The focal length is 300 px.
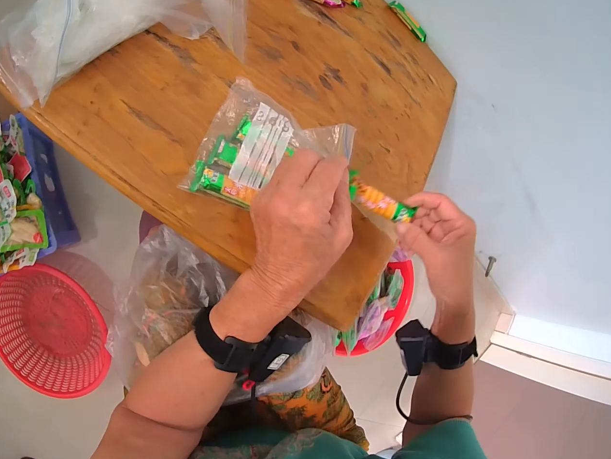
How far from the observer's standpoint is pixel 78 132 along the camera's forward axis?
0.727 feet

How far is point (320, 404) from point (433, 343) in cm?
16.9

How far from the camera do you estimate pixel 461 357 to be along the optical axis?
0.298 metres

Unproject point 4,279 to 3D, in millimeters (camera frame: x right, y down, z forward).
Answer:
(-715, 141, 427)

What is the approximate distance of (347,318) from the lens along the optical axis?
370mm

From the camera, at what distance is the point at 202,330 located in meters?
0.241

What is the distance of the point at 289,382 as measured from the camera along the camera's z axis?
0.317 metres

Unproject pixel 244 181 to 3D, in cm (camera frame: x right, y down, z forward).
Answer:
(-5.8, -4.6, 27.8)

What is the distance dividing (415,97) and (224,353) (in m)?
0.433

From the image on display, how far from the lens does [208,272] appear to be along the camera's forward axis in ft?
1.007

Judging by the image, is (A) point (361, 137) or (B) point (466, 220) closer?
(B) point (466, 220)

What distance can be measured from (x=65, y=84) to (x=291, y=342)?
0.360 metres

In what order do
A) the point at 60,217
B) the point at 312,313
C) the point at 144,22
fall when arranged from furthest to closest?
the point at 60,217
the point at 312,313
the point at 144,22

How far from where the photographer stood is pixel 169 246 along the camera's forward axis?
0.329 m

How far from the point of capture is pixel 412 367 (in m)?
0.335

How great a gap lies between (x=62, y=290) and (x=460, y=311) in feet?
2.824

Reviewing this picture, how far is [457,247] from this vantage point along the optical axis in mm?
278

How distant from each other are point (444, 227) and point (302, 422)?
31.0cm

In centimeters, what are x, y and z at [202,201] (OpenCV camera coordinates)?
(-10.3, -2.7, 28.4)

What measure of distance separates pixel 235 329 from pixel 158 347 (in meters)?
0.099

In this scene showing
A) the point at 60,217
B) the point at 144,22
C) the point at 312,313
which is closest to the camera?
the point at 144,22

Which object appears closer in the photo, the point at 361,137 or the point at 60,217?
the point at 361,137
